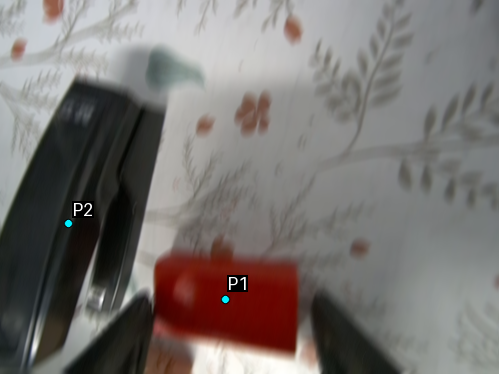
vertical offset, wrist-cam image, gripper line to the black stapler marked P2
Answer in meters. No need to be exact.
Up 0.04 m.
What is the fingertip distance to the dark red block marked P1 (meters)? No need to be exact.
0.01 m.
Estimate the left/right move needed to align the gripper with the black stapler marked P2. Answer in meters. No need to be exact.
Left 0.06 m.
